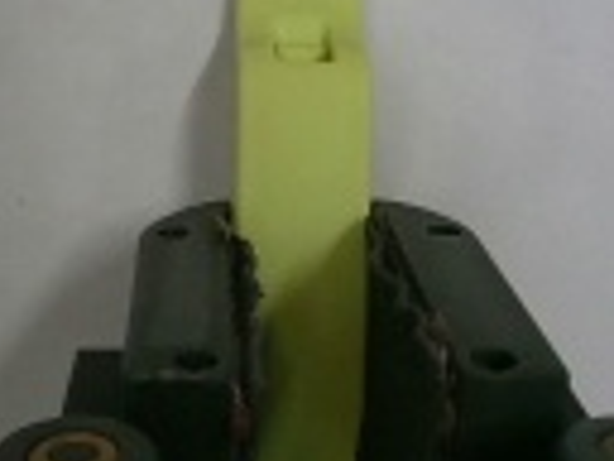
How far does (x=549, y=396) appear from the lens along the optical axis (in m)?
0.074

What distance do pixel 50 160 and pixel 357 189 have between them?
36 mm

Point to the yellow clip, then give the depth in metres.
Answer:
(304, 237), 0.088 metres

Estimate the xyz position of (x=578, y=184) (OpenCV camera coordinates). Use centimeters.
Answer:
(2.9, -0.5, 11.7)

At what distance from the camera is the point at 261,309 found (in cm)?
8.8

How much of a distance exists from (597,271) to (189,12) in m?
0.052

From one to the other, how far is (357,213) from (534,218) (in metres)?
0.035

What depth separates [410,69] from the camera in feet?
0.375

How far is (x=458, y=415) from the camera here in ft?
0.238

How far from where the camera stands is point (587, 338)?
0.385 feet

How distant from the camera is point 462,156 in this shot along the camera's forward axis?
115 millimetres

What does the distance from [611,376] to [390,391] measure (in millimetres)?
44

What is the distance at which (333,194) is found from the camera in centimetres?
8.8

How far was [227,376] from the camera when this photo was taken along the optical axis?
72 millimetres

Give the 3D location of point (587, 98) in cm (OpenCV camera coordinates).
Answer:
(3.0, -1.4, 11.8)
